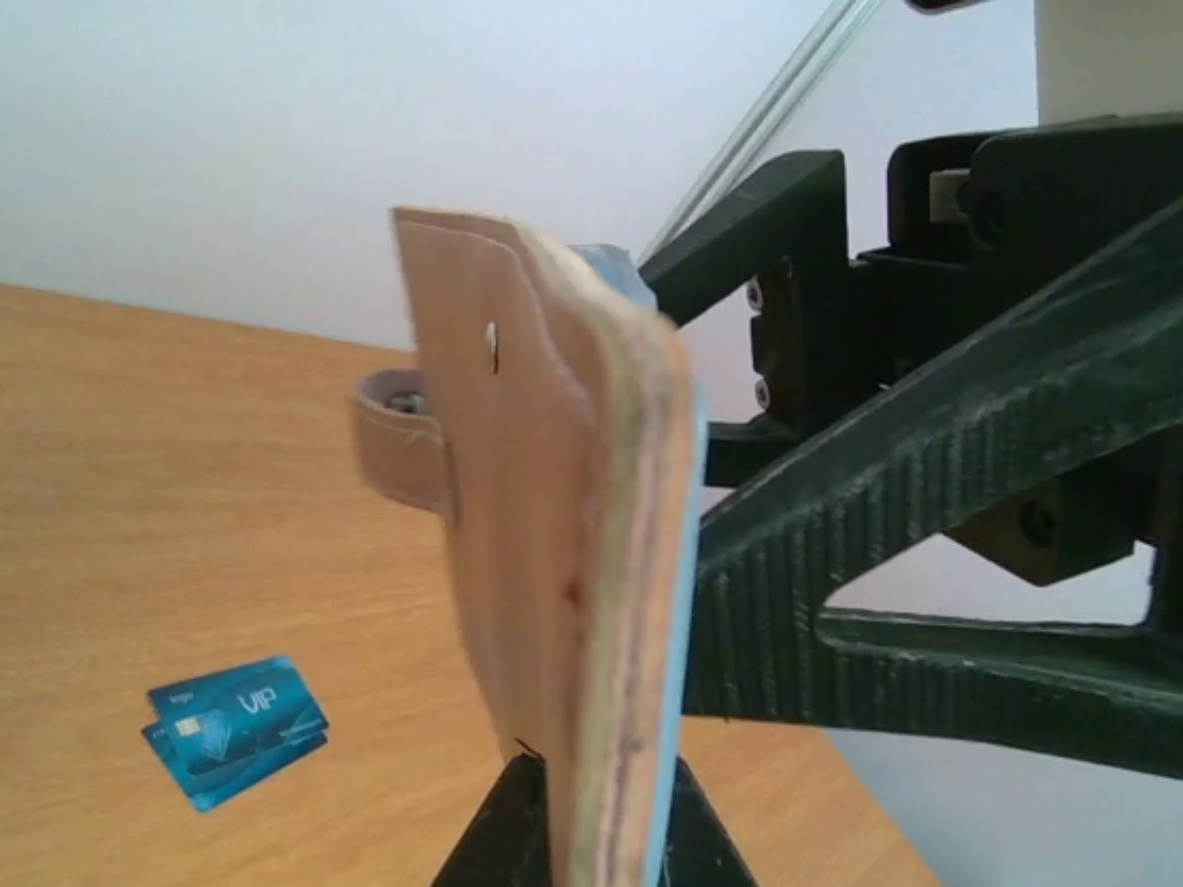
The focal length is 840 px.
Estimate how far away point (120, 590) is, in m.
0.46
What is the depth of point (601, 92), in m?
0.75
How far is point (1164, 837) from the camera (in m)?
0.69
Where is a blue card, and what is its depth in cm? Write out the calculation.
Position in the image: (224, 717)
Opposite edges: (169, 740), (302, 682)
Span in the image = sqrt((302 - 169)^2 + (740 - 682)^2) = 145 px
True span: about 8.1 cm
Depth = focal length * true span / span in the image = 840 * 8.1 / 145 = 46.9 cm
